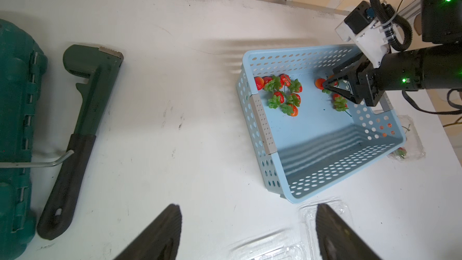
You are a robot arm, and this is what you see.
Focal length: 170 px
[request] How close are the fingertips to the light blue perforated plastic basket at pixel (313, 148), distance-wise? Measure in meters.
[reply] About 0.287 m.
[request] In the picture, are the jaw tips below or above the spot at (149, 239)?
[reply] Above.
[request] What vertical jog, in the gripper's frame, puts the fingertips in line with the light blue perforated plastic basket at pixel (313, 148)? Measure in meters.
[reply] Down 0.130 m.
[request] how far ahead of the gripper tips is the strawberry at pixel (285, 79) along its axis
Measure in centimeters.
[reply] About 28.6 cm.
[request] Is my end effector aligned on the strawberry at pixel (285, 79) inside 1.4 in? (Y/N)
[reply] N.
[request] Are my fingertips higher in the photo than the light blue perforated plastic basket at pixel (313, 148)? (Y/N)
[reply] N.
